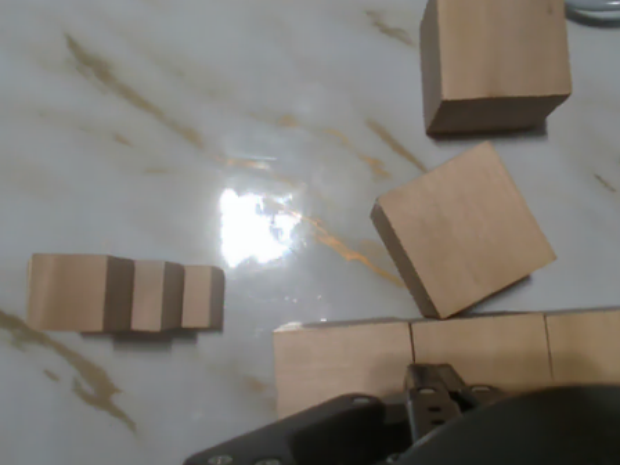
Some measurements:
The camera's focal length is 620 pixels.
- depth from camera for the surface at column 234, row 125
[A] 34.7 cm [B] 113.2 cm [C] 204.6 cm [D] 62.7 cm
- A
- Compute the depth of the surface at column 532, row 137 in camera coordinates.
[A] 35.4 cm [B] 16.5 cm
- A
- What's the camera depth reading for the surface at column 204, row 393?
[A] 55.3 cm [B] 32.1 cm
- B
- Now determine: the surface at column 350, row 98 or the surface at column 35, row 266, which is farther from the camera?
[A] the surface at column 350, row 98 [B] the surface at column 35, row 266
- A
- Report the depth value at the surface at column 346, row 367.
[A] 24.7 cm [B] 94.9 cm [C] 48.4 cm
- A
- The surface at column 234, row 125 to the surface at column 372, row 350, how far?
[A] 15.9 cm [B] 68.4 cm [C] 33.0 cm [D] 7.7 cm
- A
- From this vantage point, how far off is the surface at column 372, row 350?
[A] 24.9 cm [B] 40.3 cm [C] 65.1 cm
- A
